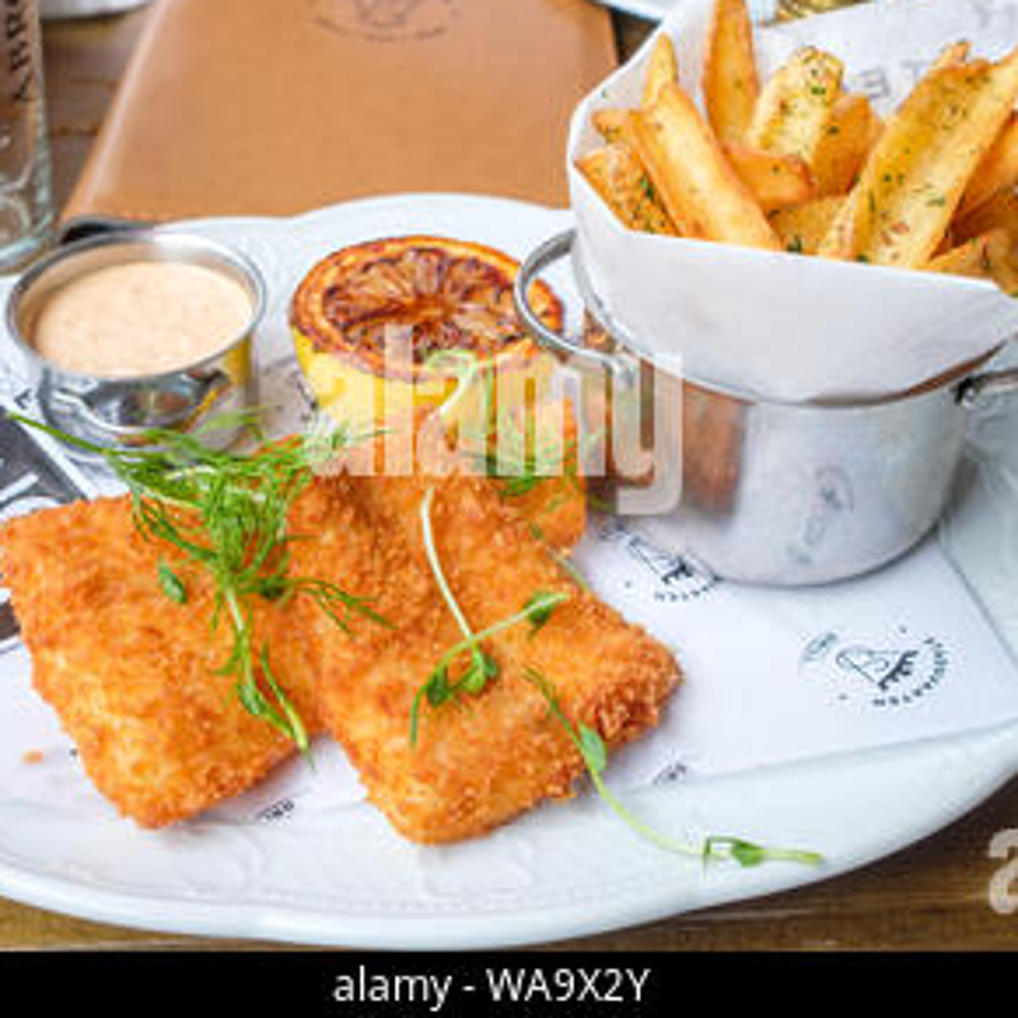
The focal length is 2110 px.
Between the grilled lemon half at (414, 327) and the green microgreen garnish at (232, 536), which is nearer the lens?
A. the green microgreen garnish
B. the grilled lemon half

A

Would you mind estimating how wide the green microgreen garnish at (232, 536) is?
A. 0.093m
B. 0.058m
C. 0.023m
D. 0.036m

B

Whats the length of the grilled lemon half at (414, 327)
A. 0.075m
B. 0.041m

A

